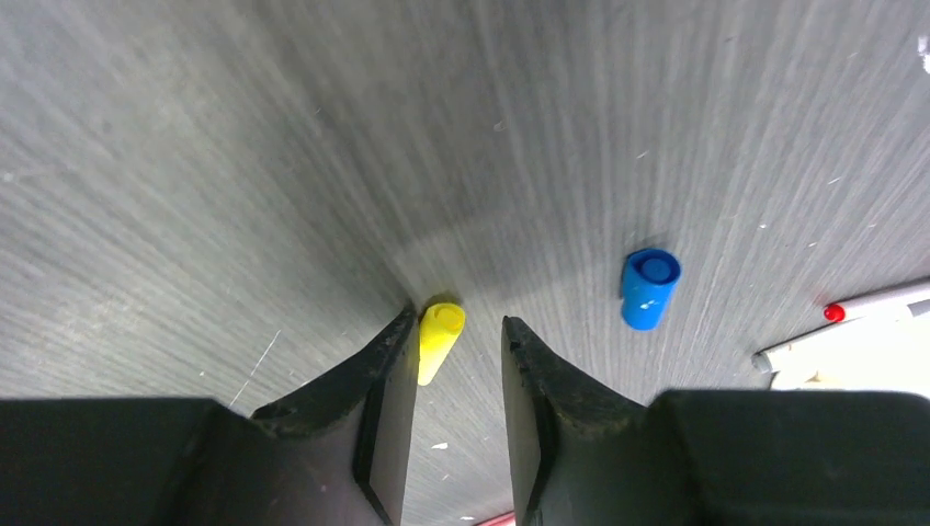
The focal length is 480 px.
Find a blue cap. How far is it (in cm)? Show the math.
Location: (654, 269)
Opposite edges: (622, 281), (669, 296)
Size in pixels = √((669 − 622)² + (296 − 281)²) = 49 px
Physical size ≈ 1.5 cm
Distance from the camera = focal length × physical size / size in pixels = 480 × 1.5 / 49 = 14.7 cm
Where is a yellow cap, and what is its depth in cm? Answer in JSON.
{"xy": [443, 318], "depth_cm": 14.4}
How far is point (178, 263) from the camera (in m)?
0.105
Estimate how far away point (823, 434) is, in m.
0.033
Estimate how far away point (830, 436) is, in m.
0.033
